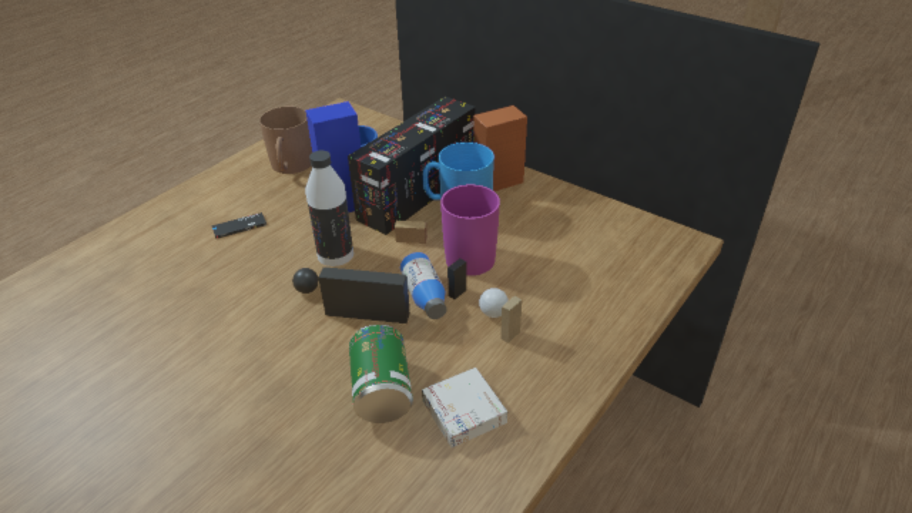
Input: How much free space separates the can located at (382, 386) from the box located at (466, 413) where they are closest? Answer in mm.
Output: 15 mm
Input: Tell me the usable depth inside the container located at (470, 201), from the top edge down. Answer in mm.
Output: 111 mm
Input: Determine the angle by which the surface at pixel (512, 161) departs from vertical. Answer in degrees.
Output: 0 deg
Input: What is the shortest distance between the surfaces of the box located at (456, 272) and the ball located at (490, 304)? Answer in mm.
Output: 42 mm
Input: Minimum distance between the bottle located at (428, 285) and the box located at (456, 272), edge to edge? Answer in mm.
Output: 9 mm
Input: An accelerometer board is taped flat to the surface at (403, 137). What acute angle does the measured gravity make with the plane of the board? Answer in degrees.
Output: 90 deg
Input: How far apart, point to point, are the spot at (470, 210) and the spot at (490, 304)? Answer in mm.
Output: 188 mm
